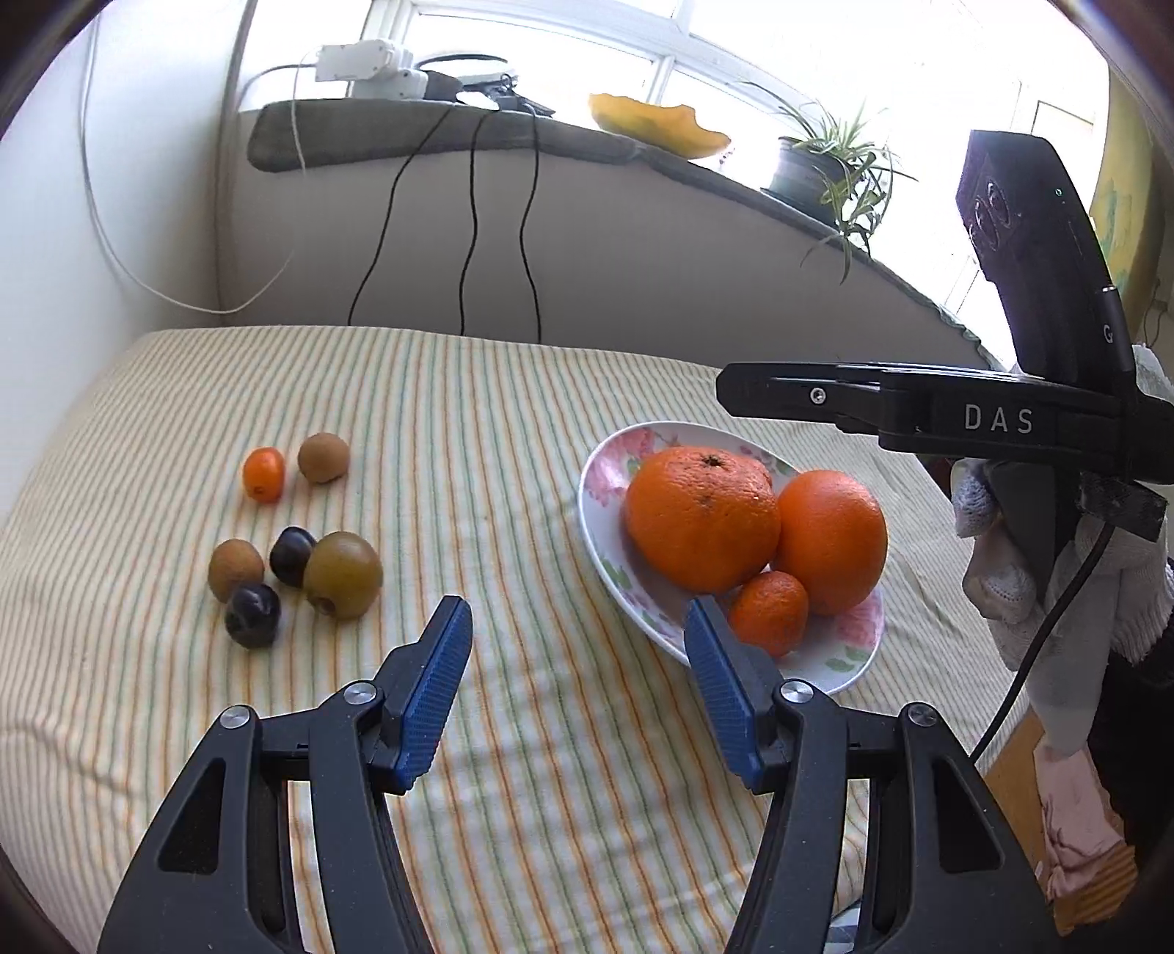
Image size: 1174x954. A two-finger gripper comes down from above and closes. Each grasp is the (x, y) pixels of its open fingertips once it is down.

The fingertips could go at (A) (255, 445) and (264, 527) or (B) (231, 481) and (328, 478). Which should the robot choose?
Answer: A

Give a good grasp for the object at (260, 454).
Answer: [[255, 442], [282, 528]]

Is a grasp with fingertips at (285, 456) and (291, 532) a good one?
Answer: No

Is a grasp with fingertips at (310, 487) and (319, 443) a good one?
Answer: Yes

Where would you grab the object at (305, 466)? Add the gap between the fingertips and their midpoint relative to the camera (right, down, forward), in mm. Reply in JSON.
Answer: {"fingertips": [[327, 502], [335, 432]], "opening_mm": 53, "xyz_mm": [-125, -12, 204]}

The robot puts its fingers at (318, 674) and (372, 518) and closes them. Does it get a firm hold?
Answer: Yes

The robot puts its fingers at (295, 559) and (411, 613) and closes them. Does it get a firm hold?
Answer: Yes

